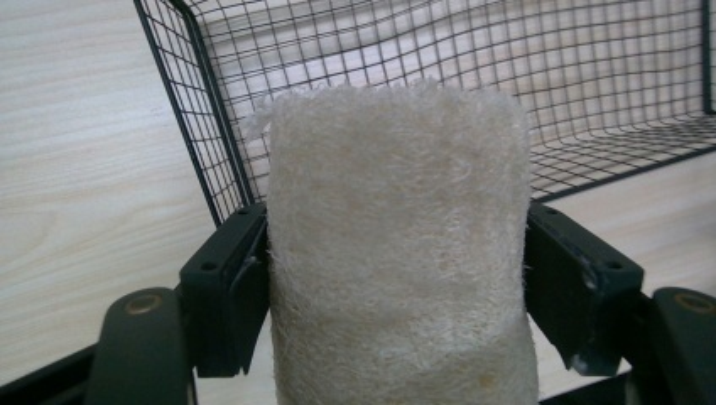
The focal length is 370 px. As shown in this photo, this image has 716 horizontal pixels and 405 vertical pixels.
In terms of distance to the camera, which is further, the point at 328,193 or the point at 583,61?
the point at 583,61

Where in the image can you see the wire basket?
[590,102]

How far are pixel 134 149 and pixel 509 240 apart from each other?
23.2cm

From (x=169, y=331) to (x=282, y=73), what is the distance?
204 millimetres

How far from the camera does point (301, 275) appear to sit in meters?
0.075

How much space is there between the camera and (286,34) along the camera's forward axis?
229mm

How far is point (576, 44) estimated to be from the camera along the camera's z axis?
0.262 m

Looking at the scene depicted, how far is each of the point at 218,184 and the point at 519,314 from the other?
209mm

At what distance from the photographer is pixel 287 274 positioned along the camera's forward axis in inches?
3.03

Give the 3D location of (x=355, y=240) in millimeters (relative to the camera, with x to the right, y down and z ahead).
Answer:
(-1, 7, 72)

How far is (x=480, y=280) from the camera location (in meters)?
0.072

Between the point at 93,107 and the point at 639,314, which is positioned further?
the point at 93,107

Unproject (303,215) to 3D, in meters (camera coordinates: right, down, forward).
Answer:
(-0.011, 0.002, 0.074)

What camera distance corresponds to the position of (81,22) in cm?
21.0

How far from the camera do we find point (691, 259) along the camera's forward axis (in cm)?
31.7

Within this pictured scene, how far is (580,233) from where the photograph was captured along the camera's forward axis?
7.9cm

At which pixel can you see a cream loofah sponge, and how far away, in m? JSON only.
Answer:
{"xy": [397, 253], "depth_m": 0.071}

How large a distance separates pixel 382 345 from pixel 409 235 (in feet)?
0.073

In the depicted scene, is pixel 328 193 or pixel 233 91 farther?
pixel 233 91
